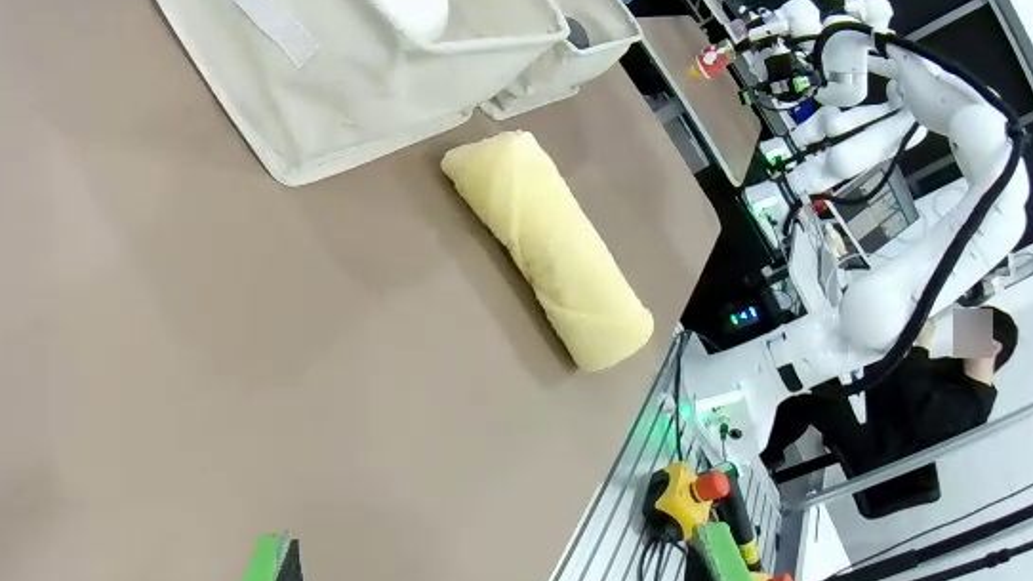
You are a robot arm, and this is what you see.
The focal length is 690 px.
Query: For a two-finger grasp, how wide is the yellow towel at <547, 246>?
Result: ~2.8 inches
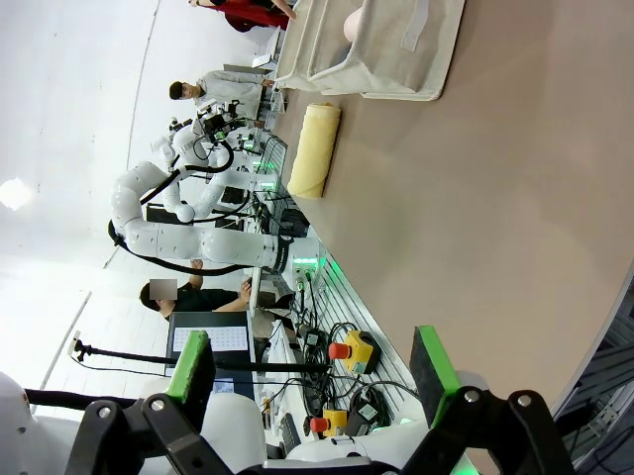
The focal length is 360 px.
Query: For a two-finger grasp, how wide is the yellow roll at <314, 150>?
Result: ~3.0 inches
